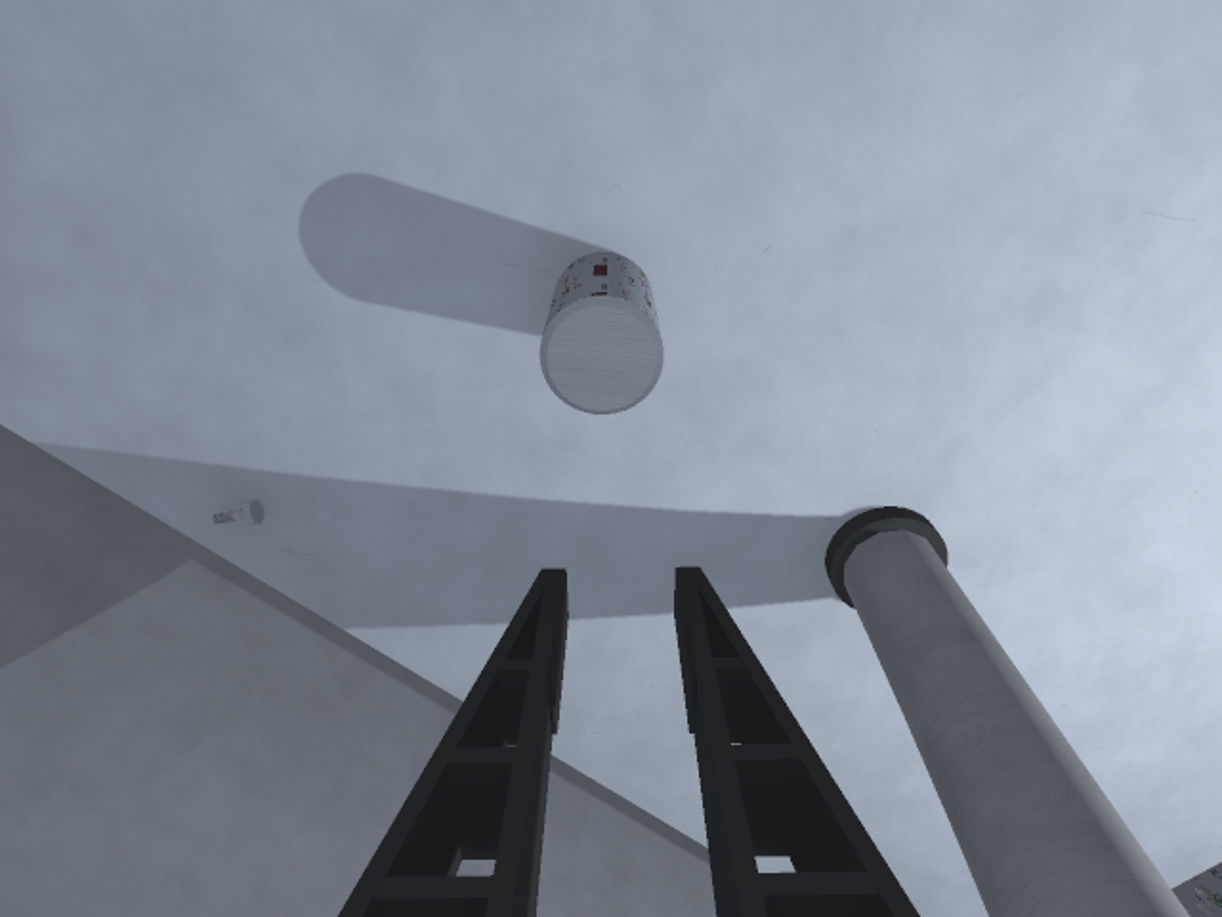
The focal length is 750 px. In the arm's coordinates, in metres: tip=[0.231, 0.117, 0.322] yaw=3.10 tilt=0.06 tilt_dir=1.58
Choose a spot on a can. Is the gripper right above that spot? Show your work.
Can: at (602, 335)
Where the gripper would land: (613, 228)
Error right in the image ≈ -0.007 m
Error up in the image ≈ -0.033 m
Image right, in the arm's axes = (cos(yaw), sin(yaw)) = (cos(3.10), sin(3.10)) = (-0.999, 0.042)
Image up, in the arm's axes = (-sin(yaw), cos(yaw)) = (-0.042, -0.999)
Move = error right × image right + error up × image up = -0.007 × (-0.999, 0.042) + (-0.033) × (-0.042, -0.999) = (0.008, 0.033) m
Target = tip + move = (0.231, 0.117) + (0.008, 0.033) = (0.239, 0.150) m
Distance to move = √(0.008² + 0.033²) = 0.034 m
Lined up (within 0.02 m)? 0.034 ≥ 0.02, so no
